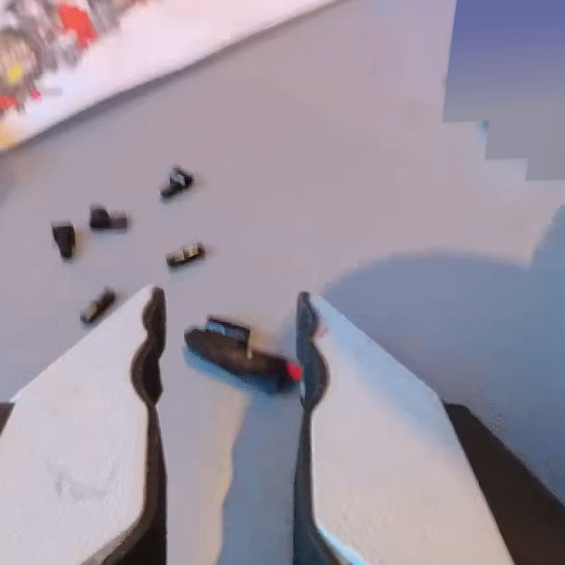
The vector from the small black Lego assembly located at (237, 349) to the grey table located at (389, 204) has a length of eleven centimetres.
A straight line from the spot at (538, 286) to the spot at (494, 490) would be seventeen centimetres long.
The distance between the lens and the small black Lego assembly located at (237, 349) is nineteen centimetres.
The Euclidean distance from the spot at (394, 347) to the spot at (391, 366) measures ten centimetres.
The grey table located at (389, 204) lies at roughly twenty-five centimetres from the camera.
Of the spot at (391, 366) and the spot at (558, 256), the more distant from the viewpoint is the spot at (558, 256).
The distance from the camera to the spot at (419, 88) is thirty centimetres.
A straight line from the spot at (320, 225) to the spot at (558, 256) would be ten centimetres long.
